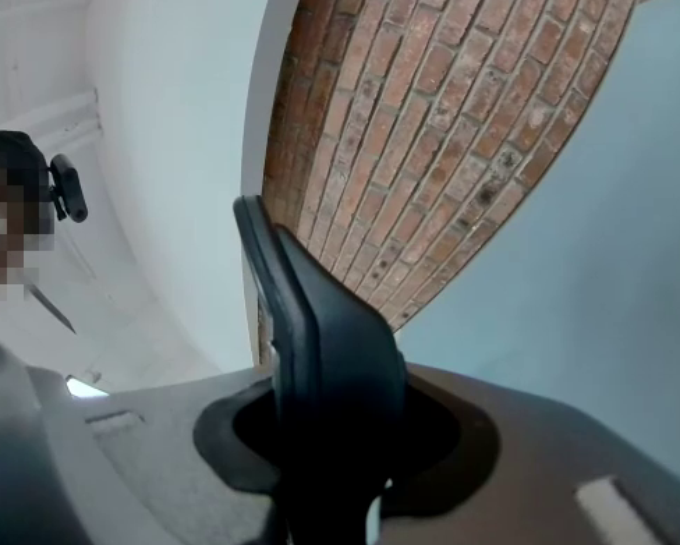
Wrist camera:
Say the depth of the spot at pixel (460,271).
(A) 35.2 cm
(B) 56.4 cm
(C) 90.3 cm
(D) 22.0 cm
B
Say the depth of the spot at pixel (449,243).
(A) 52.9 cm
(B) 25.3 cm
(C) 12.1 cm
A
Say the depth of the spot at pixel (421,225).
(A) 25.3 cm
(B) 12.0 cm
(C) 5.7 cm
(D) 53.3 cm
D
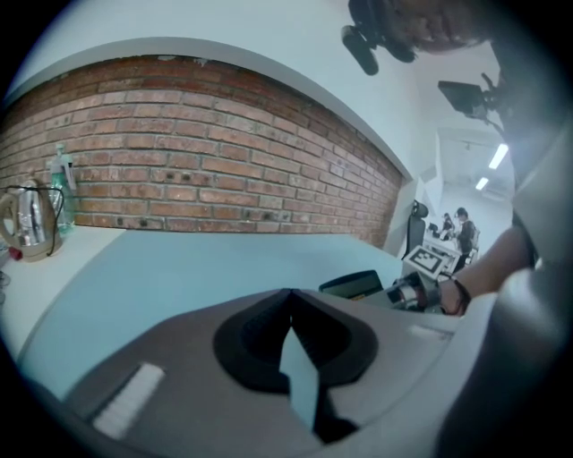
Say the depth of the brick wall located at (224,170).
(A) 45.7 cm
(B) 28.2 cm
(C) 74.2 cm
A
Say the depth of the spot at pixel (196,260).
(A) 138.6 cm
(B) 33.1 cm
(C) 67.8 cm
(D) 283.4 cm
B
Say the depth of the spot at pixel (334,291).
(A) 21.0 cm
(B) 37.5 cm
A
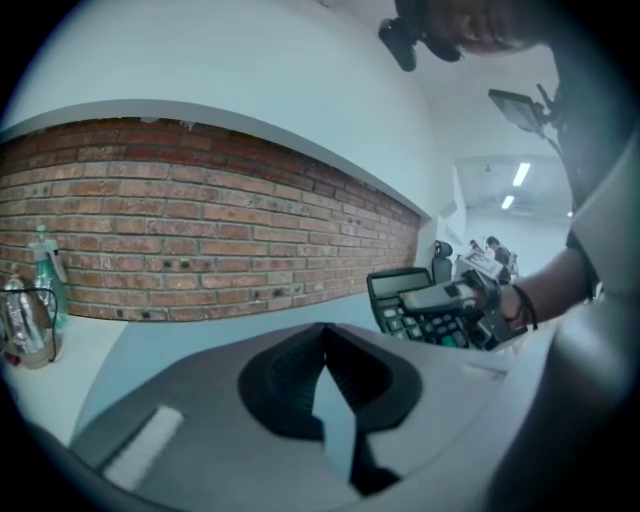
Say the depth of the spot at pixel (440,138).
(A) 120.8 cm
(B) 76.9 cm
A
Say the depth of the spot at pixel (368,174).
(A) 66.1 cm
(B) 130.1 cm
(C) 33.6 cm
A
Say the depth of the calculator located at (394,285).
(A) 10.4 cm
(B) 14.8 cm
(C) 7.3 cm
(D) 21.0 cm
D
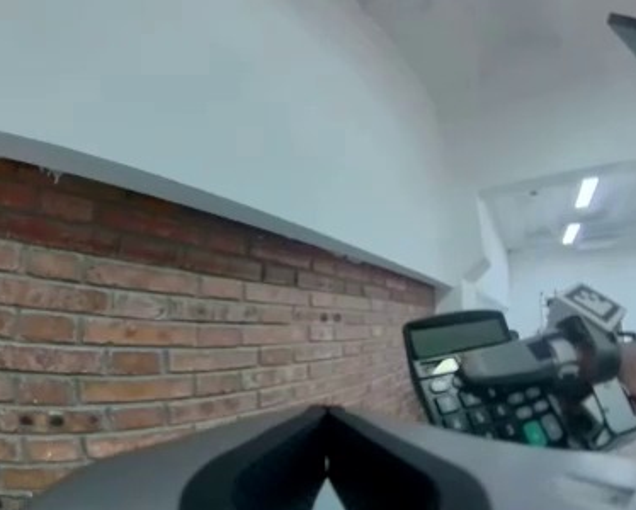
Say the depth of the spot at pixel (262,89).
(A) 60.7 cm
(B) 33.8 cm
A
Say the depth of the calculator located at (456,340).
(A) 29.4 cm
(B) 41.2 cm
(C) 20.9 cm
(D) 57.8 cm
C
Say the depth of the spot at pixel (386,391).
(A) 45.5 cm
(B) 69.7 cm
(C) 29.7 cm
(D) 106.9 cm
D
